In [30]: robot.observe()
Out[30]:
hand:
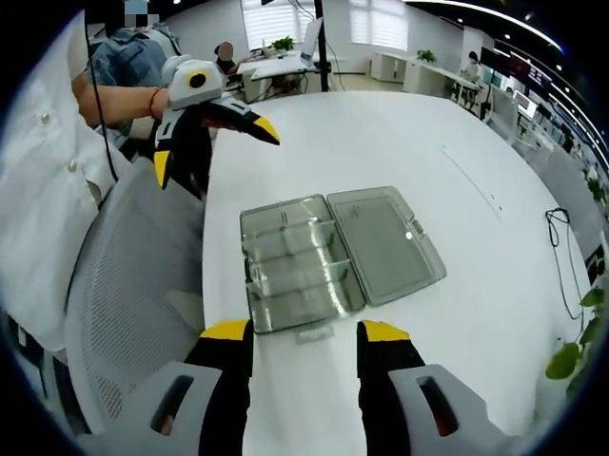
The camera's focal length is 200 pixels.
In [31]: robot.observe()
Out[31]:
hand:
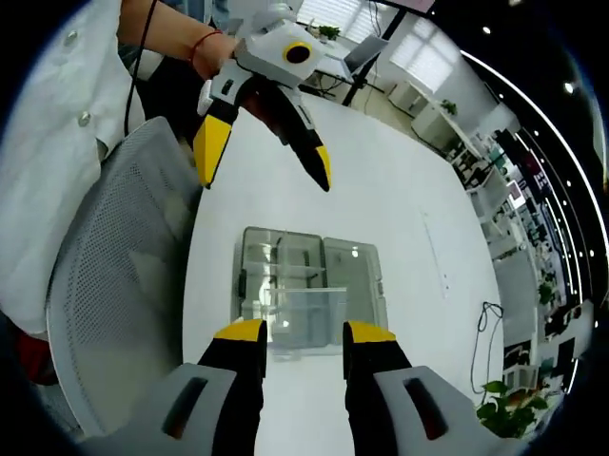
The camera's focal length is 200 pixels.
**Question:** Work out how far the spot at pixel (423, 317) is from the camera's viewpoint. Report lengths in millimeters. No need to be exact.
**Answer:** 360 mm

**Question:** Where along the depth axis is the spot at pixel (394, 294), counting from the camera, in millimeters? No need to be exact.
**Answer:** 360 mm

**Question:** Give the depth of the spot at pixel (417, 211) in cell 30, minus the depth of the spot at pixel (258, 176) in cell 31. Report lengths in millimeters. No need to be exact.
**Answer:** -72 mm

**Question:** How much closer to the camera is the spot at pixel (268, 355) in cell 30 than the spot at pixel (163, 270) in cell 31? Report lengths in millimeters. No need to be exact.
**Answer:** 40 mm

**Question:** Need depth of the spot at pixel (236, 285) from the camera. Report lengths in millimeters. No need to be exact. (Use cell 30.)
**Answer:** 247 mm

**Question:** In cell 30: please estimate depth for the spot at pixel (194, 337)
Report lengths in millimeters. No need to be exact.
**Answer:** 210 mm

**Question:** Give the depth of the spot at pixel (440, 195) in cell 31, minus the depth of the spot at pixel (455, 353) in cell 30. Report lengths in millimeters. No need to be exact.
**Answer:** 486 mm

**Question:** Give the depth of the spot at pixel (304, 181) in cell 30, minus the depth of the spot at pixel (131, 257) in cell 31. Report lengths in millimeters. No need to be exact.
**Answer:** 171 mm

